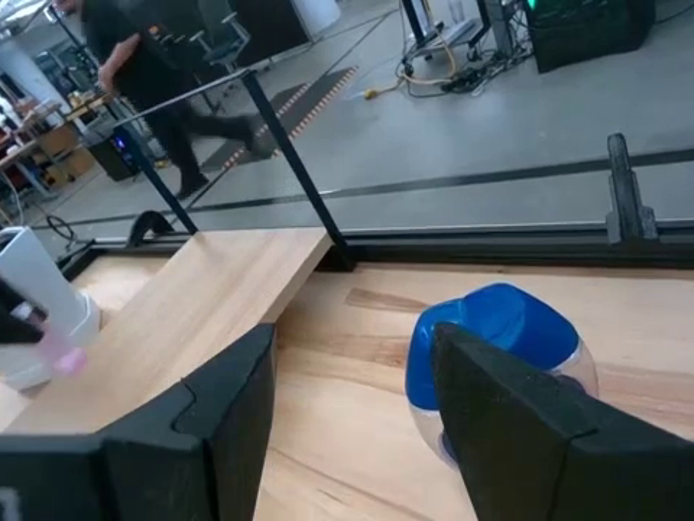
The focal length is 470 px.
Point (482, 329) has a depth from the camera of 0.17 m.
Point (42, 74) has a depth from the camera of 3.71 m.
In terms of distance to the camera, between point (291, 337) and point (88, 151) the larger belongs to point (88, 151).
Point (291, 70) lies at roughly 4.80 m from the camera.
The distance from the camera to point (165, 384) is 0.31 m.
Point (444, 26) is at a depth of 3.25 m.
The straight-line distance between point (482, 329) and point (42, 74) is 4.65 m.
